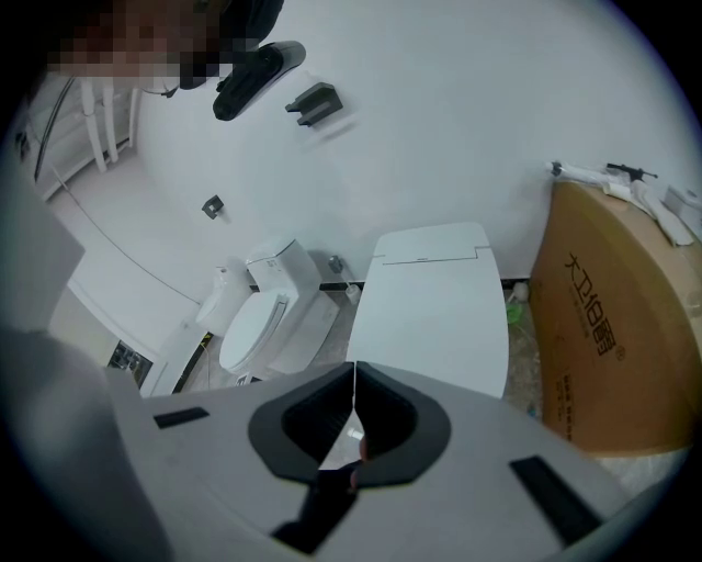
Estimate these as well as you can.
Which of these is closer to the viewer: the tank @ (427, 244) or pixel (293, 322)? The tank @ (427, 244).
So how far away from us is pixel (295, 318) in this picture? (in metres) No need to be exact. Approximately 0.84 m.
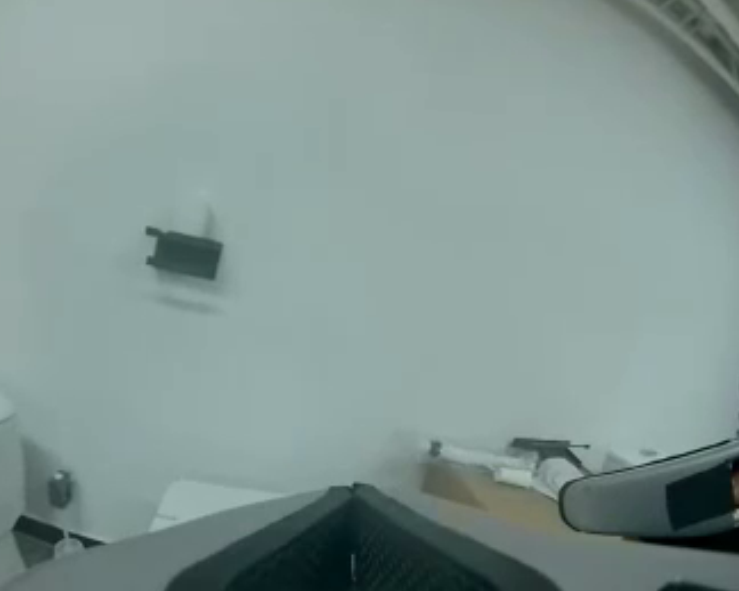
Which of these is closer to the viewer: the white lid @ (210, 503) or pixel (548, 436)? The white lid @ (210, 503).
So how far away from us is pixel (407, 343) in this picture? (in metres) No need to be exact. Approximately 0.88 m.
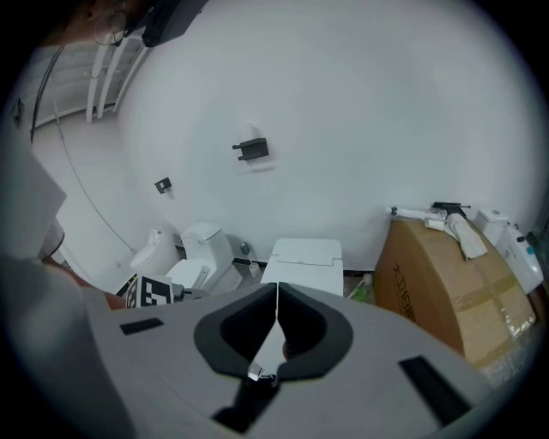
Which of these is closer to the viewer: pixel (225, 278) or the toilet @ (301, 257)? The toilet @ (301, 257).
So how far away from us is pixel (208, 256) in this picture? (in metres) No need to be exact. Approximately 0.90 m.
